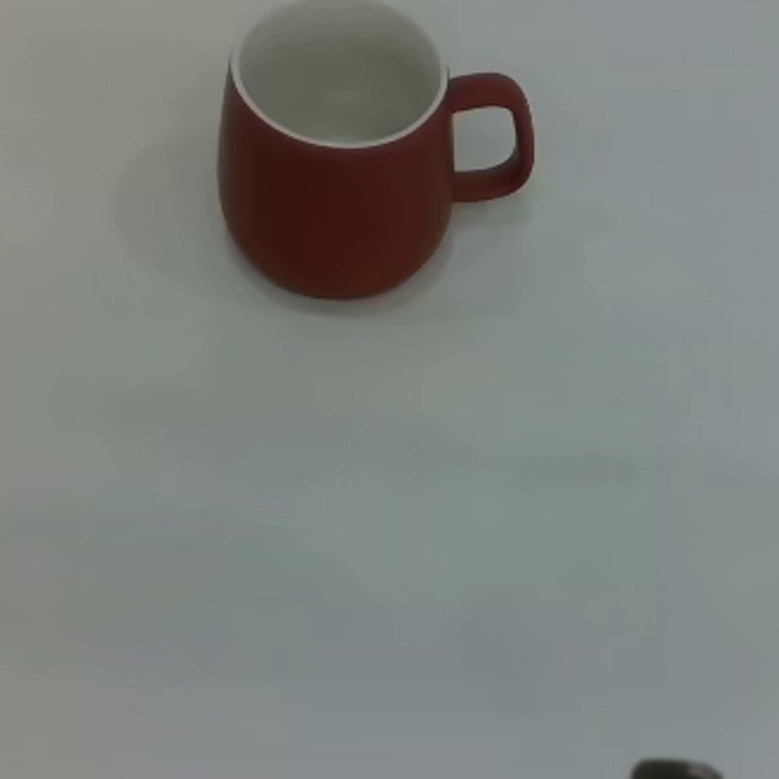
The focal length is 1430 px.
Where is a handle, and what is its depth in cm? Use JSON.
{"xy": [488, 90], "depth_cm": 56.8}
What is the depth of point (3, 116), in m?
0.606
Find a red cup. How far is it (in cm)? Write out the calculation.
Position in the image: (342, 184)
Edges: (261, 20), (439, 242)
Size in pixels = √((439 − 261)² + (242 − 20)²) = 285 px
Actual size ≈ 10.8 cm
Distance from the camera = focal length × actual size / size in pixels = 1430 × 10.8 / 285 = 54.2 cm
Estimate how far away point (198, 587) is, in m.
0.503
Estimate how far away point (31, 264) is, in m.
0.569
